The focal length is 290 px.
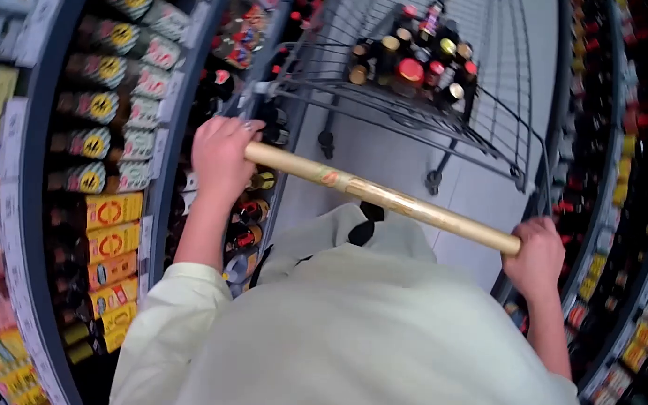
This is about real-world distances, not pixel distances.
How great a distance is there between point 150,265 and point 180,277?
0.346m

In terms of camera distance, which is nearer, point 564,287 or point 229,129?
point 229,129

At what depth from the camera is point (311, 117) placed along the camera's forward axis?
123.2cm

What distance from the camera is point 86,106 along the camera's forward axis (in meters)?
0.317

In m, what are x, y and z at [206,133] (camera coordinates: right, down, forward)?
(-0.151, -0.089, 0.343)

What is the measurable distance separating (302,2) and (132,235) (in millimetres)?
938

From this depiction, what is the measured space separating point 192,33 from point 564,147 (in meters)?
1.431

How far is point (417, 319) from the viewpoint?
172 millimetres

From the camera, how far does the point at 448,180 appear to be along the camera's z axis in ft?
3.780

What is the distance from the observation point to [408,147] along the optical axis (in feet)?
4.061

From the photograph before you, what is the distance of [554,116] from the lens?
1047 millimetres

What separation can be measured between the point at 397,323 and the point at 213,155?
28.3 centimetres

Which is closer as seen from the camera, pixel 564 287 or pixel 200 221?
pixel 200 221

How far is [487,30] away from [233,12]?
29.36 inches

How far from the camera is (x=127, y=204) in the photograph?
47.1 cm

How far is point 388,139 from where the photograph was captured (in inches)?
49.10

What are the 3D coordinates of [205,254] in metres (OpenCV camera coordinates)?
(-0.150, 0.067, 0.338)

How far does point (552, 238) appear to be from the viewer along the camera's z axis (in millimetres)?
294

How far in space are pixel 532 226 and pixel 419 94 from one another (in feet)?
1.954

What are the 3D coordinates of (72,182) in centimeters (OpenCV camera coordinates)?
(-40.4, -2.9, 32.7)
